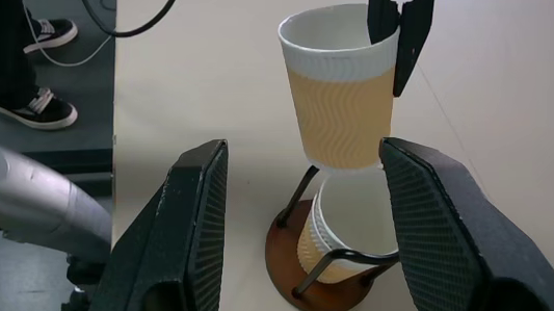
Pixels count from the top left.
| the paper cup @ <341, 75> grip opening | 5.8 centimetres |
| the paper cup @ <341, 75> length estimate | 10.3 centimetres |
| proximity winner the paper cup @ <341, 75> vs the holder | the paper cup |
